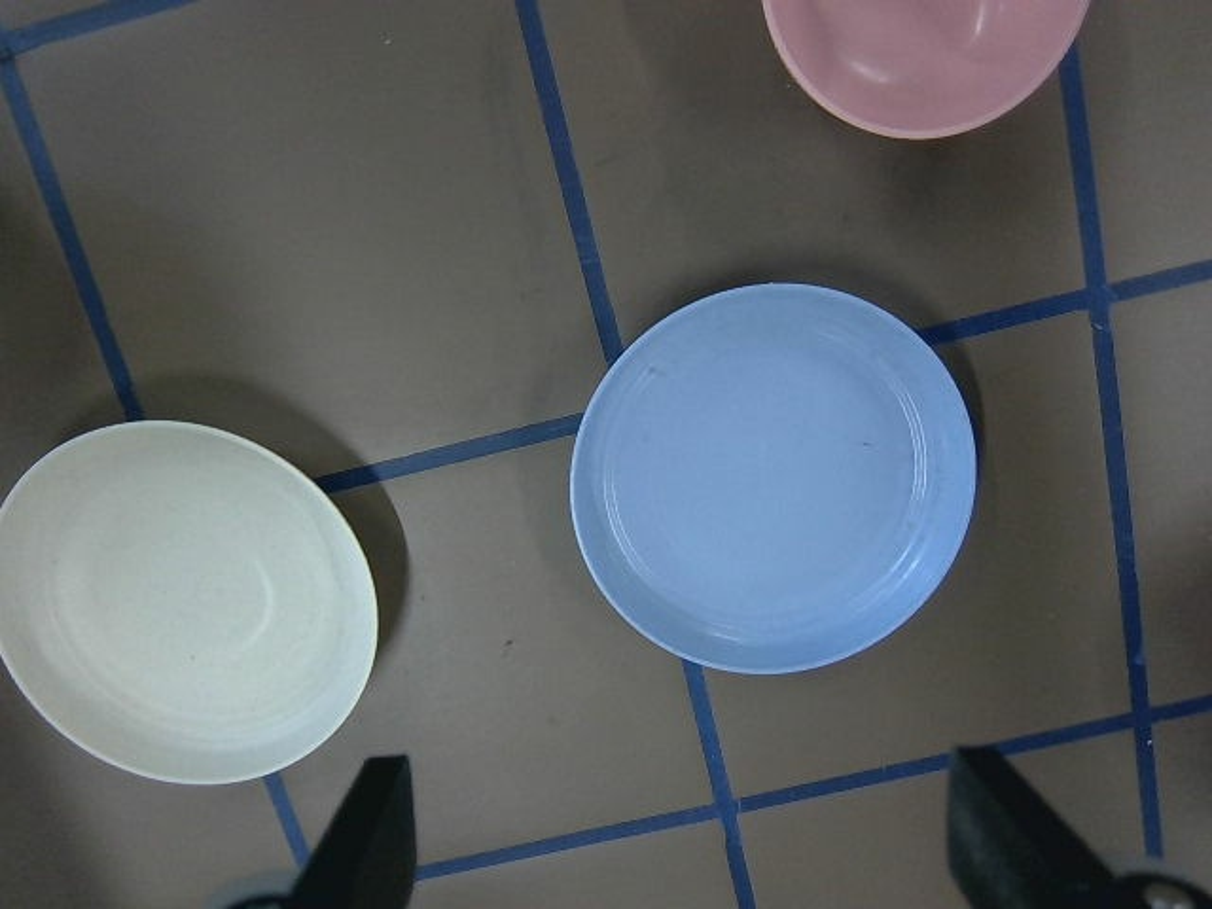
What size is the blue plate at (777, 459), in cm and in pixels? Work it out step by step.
Actual span ≈ 20.3 cm
Edge pixels: (570, 478), (974, 478)
Span in pixels = 974 − 570 = 404 px
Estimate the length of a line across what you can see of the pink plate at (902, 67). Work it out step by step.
Actual span ≈ 11.2 cm
Edge pixels: (788, 69), (1053, 69)
Span in pixels = 1053 − 788 = 265 px
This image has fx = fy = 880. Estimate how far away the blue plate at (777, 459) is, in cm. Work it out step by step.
Depth = focal length × actual span ÷ span in pixels = 880 × 20.3 ÷ 404 = 44.2 cm
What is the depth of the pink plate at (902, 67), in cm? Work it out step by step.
Depth = focal length × actual span ÷ span in pixels = 880 × 11.2 ÷ 265 = 37.2 cm
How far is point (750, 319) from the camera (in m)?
0.433
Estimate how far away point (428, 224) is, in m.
0.432
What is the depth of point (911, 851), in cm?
51.4
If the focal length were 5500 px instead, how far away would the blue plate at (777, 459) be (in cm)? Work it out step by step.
Depth = focal length × actual span ÷ span in pixels = 5500 × 20.3 ÷ 404 = 276.4 cm
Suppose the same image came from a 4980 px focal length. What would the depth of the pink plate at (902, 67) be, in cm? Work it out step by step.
Depth = focal length × actual span ÷ span in pixels = 4980 × 11.2 ÷ 265 = 210.5 cm
